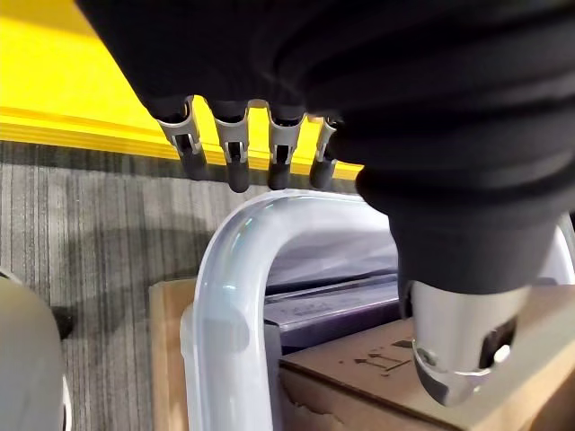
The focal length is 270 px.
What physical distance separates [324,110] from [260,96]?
2.8cm

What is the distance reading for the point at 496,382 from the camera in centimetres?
12.0

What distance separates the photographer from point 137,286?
19.24 inches

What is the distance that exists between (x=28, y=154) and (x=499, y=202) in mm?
641

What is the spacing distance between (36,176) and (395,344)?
1.942 ft

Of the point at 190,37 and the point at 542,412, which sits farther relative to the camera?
the point at 542,412

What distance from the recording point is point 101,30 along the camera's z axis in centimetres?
6.3

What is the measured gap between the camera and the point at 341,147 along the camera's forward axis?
0.07 meters

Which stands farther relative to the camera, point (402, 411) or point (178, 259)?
point (178, 259)

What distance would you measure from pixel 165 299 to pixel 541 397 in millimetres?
444

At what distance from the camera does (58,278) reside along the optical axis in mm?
441

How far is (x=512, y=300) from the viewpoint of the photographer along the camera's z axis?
0.06m

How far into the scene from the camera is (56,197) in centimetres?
46.1

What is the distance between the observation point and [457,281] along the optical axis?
0.06 metres

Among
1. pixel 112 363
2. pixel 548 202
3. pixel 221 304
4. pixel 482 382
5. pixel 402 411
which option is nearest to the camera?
pixel 548 202

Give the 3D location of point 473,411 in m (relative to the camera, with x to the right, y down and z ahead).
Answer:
(0.067, 0.070, 0.102)

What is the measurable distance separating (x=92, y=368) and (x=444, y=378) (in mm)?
546

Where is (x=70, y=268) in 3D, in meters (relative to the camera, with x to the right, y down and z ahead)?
(-0.371, 0.073, 0.451)

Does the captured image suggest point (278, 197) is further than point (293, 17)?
Yes

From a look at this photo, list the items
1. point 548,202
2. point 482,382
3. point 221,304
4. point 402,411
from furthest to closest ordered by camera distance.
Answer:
point 221,304, point 402,411, point 482,382, point 548,202

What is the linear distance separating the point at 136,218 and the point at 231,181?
0.42m

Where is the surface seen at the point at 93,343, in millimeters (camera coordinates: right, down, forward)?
(-327, 195, 445)

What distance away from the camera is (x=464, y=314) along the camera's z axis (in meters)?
0.07
